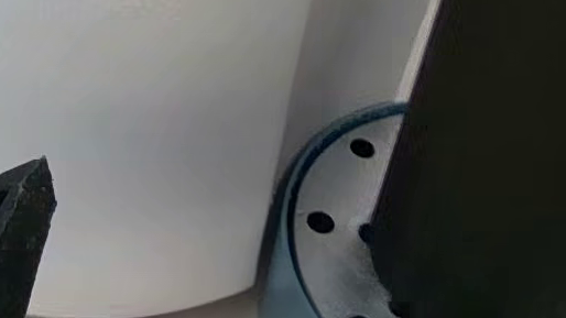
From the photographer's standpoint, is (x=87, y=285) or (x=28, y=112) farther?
(x=87, y=285)

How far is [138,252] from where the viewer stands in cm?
18.8

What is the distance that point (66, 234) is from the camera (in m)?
0.177

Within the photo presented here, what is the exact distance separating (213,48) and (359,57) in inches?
2.65

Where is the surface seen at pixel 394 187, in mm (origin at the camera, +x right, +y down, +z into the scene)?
(27, 7, 175)

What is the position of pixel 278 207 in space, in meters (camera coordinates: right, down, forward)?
(-0.002, 0.014, 0.206)

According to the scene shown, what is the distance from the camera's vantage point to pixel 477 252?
0.154 meters

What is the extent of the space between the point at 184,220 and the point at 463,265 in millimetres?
71

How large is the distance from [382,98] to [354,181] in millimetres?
43

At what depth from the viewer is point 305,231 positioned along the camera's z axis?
0.198 metres

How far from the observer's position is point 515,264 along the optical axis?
0.498 ft

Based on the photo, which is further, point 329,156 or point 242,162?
point 329,156

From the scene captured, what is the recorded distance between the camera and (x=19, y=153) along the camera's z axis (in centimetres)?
15.7

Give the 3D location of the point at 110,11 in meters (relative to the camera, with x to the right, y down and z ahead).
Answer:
(-0.032, -0.027, 0.133)

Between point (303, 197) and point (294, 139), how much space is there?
0.021 metres

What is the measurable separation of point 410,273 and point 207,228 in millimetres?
54

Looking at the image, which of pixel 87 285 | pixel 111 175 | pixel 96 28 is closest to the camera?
pixel 96 28

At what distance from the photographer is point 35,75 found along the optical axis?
0.464 feet

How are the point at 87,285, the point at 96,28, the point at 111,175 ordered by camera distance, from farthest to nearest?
the point at 87,285 > the point at 111,175 > the point at 96,28

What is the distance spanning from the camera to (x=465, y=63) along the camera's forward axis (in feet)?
0.447

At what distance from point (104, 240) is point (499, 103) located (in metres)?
0.103

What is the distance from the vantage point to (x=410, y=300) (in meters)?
0.179

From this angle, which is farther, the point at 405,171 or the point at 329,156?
the point at 329,156
